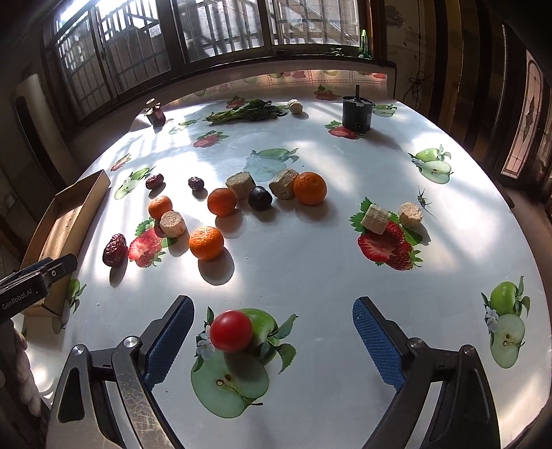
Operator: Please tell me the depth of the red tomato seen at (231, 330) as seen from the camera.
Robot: 12.9 centimeters
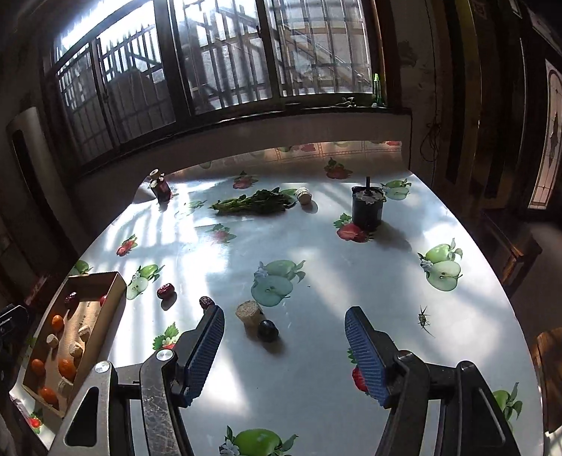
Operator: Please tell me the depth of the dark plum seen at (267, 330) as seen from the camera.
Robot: 24.7 centimeters
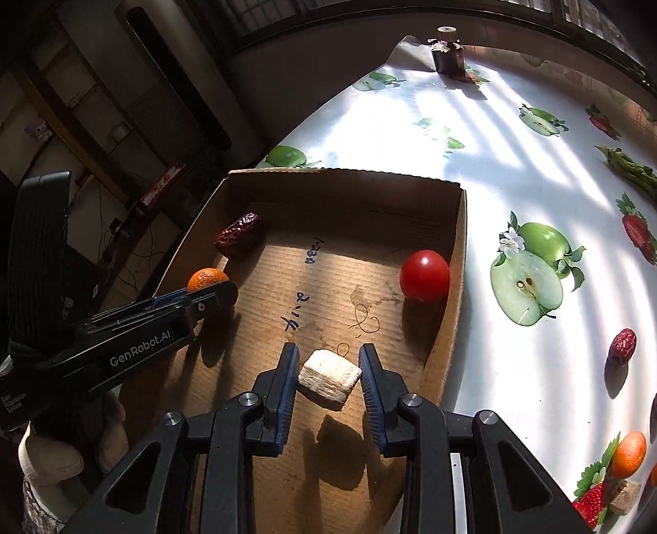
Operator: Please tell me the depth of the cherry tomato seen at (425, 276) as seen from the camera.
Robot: 13.2 centimeters
